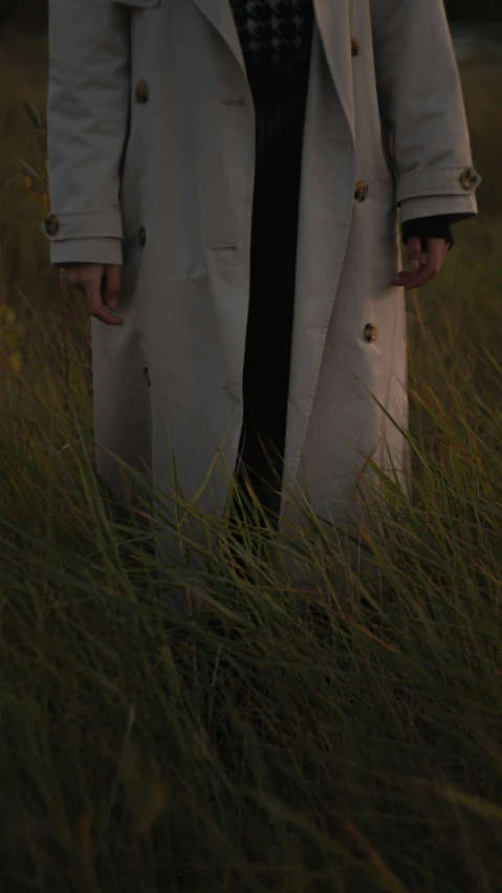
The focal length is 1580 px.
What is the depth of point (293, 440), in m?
2.98
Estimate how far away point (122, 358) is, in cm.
308.9
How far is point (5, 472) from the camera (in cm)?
313.9
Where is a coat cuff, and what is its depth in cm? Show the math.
Location: (437, 182)
Opposite edges: (397, 186), (480, 178)
Apparent size = sqrt((480 - 397)^2 + (186 - 178)^2) = 83 px
Physical size: about 15.5 cm
Distance = focal length * physical size / apparent size = 1580 * 15.5 / 83 = 295.1 cm
